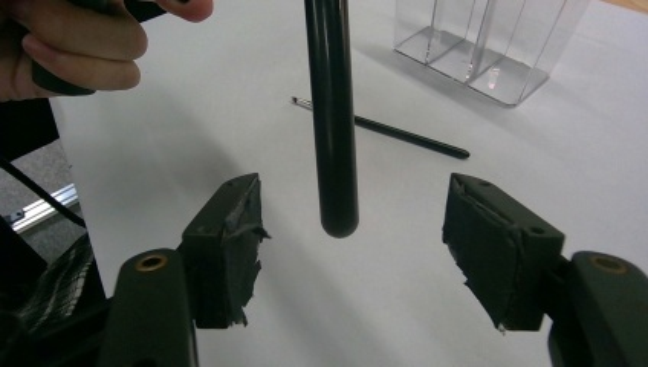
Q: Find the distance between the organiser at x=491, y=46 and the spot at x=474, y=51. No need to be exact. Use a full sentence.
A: The distance separating the organiser at x=491, y=46 and the spot at x=474, y=51 is roughly 14 mm.
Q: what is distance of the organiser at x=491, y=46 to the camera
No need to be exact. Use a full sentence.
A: In camera coordinates, the organiser at x=491, y=46 has a depth of 236 mm.
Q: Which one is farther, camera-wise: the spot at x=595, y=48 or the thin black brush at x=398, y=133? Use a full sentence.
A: In this photo, of the spot at x=595, y=48 and the thin black brush at x=398, y=133, the more distant one is the spot at x=595, y=48.
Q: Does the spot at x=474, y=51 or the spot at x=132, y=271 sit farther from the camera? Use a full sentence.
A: Depth comparison of the spot at x=474, y=51 and the spot at x=132, y=271: the farther is the spot at x=474, y=51.
